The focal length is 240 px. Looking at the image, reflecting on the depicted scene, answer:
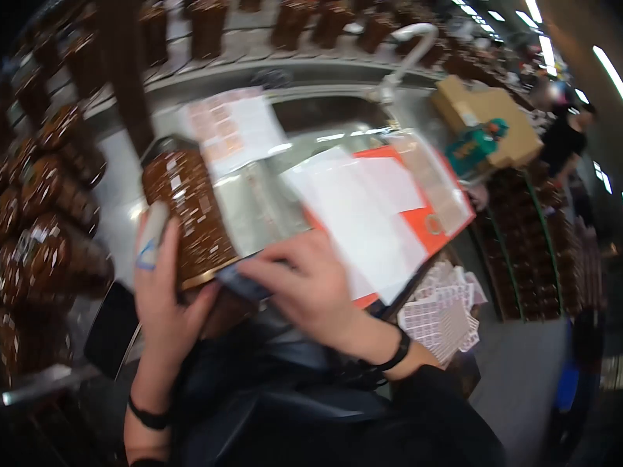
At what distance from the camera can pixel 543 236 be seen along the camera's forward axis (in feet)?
3.325

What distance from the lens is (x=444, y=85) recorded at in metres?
0.657

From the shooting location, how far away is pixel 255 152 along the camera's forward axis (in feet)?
1.348

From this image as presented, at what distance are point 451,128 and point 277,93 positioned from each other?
0.596 meters

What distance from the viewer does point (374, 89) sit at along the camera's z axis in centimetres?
58.2

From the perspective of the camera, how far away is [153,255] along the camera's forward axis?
18.8cm

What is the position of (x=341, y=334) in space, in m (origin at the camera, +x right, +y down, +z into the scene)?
(0.029, 0.100, 0.220)

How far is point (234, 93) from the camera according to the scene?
1.440 ft

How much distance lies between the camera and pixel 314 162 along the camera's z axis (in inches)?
17.77

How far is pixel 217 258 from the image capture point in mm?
239

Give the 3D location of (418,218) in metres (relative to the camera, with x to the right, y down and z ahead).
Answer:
(0.234, -0.033, 0.491)

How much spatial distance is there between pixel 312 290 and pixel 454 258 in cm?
93.7

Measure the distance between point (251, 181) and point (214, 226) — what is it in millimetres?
165

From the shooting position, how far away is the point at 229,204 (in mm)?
373

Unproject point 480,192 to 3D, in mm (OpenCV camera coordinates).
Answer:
(879, -221, 1014)

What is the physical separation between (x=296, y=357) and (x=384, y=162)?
43.5 cm

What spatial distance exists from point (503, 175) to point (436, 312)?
1.087 metres
